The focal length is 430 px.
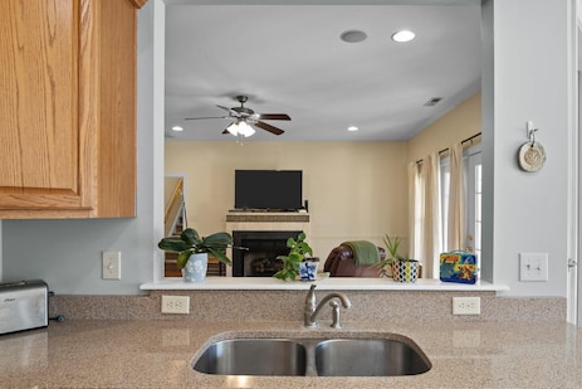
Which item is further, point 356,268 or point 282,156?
point 282,156

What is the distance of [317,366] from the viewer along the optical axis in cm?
157

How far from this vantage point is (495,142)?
5.74 feet

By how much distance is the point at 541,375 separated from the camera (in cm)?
115

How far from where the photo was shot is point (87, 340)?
1.51 m

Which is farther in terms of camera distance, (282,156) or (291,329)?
(282,156)

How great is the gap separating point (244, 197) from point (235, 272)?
1.20 m

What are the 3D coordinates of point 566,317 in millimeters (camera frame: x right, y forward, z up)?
(1129, 1703, -505)

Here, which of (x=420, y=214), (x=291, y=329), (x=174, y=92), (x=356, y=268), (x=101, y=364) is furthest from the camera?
(x=420, y=214)

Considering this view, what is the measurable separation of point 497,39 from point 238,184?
17.8ft

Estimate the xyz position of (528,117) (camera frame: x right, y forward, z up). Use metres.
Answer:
(0.98, 1.75, 0.31)

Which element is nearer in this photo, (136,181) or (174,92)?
(136,181)

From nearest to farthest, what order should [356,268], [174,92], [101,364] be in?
[101,364], [356,268], [174,92]

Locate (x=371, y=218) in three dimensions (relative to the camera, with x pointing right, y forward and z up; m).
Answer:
(1.34, 7.14, -0.40)

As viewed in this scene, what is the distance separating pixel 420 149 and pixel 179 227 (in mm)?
4013

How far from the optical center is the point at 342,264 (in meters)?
3.56

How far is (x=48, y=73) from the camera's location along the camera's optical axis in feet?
4.47

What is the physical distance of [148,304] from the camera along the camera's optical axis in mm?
1779

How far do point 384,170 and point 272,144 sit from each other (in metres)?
1.90

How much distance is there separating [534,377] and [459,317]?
0.57 meters

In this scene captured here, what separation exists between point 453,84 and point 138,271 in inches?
128

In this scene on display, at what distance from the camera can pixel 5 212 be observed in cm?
130

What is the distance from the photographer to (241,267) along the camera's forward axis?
690 centimetres
